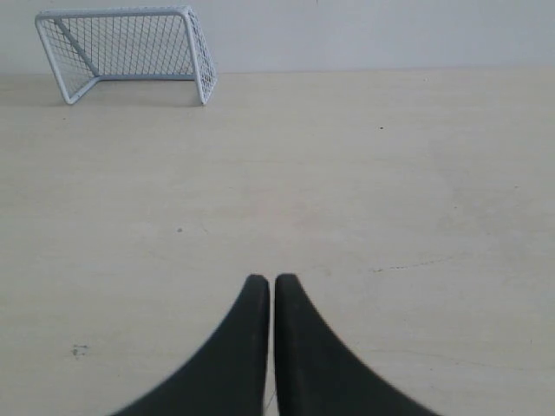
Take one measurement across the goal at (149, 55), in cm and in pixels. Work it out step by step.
Physical size ≈ 21.4 cm
Opposite edges: (47, 55), (210, 55)
Size in the image = 210 − 47 = 163 px
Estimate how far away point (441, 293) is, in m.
0.321
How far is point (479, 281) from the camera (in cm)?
32.7
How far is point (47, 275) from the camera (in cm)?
36.1
